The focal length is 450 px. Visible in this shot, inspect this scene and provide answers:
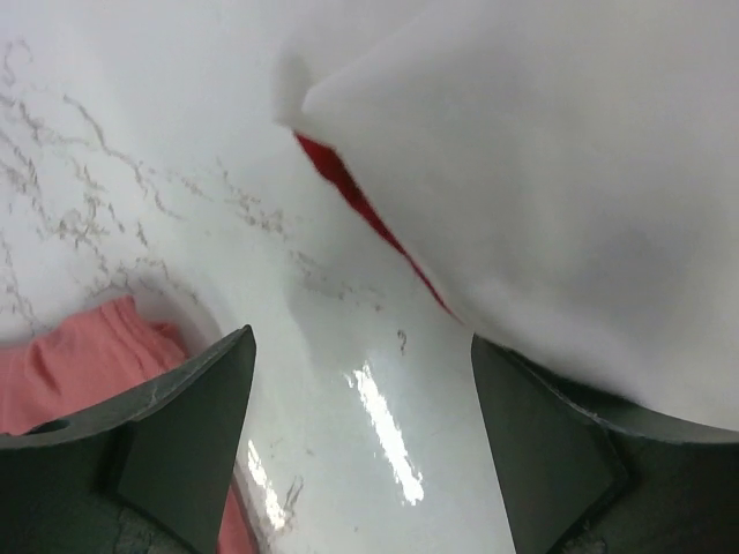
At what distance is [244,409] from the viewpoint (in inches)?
5.39

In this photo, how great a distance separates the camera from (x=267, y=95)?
6.30 inches

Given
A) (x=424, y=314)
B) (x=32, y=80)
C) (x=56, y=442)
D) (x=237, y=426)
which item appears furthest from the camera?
(x=32, y=80)

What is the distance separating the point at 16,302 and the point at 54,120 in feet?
0.283

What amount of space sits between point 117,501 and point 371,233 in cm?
11.1

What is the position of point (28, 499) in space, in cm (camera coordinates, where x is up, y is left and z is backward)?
(-2.6, 4.0, -5.3)

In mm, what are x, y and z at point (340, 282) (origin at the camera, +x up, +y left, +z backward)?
(-2, 10, -166)

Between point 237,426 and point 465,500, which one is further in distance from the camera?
point 465,500

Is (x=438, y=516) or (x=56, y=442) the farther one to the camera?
(x=438, y=516)

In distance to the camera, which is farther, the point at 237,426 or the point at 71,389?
the point at 71,389

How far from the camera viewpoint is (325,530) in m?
0.187

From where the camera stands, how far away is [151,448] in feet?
0.259

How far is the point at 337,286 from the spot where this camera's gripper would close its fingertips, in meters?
0.026

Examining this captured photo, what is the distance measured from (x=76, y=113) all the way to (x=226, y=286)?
0.093 meters

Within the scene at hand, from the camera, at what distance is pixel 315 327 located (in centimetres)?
17.1

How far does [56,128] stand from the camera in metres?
0.184

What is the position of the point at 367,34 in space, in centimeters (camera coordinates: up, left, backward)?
(8.0, 0.0, -14.8)

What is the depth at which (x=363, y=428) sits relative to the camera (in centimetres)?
17.4

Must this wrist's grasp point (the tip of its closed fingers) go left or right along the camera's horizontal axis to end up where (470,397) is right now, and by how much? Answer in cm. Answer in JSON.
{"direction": "right", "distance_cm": 3.9}

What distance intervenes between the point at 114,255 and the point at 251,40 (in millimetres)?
103

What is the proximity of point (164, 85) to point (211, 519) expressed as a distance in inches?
5.89

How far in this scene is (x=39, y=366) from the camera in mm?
177

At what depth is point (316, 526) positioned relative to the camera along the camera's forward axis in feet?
0.617

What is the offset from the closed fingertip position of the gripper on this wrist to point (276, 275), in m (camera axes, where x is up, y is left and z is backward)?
(0.022, 0.033, -0.022)

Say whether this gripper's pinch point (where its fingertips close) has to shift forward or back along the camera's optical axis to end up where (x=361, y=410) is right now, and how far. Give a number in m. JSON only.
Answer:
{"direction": "forward", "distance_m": 0.024}

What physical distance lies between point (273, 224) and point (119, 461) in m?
0.110

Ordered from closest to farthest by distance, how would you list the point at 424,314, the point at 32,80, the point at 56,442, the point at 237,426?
the point at 56,442 < the point at 237,426 < the point at 424,314 < the point at 32,80
